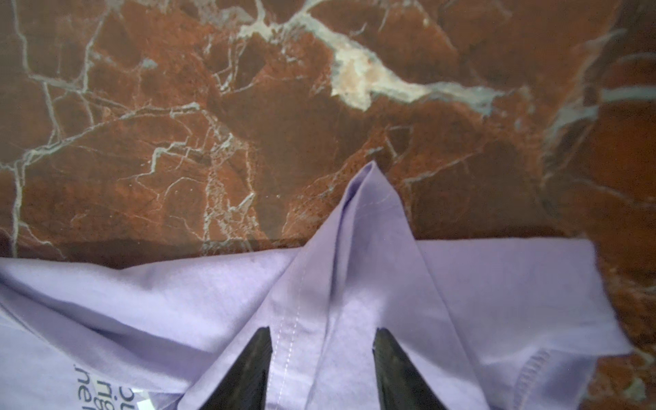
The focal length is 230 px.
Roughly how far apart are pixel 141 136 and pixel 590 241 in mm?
210

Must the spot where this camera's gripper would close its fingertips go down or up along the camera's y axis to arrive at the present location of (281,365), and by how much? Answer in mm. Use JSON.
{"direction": "down", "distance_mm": 24}

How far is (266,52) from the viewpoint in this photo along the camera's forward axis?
0.341ft

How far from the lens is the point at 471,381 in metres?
0.096

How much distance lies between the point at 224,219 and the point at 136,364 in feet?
0.318

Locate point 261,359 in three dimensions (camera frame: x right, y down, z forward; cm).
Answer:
(-2.0, 4.9, 7.9)

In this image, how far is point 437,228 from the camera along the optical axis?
9.9cm

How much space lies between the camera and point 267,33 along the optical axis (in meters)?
0.102

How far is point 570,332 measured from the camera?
0.085m

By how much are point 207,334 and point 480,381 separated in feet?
0.431

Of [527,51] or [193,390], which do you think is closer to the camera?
[527,51]

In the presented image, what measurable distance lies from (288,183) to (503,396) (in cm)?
12.7

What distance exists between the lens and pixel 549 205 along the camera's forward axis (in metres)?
0.088

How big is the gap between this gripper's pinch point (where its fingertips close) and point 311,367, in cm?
2.9

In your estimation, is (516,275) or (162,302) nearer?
(516,275)

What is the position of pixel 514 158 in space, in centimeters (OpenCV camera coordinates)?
(7.5, -1.7, 8.9)

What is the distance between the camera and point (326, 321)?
0.104 meters

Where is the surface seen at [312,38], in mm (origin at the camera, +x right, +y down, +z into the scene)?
(-3, -67, 98)

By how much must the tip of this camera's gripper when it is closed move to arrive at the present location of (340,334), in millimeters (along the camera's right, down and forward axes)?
(11, 6, 14)

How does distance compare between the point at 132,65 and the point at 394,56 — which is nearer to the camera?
the point at 394,56

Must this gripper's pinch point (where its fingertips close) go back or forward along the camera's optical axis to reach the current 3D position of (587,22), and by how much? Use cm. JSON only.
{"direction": "back", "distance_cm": 1.7}

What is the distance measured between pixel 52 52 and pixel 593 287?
27.9 centimetres

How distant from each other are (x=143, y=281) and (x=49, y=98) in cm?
12.0

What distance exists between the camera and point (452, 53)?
8.8 cm

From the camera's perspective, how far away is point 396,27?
0.090 m
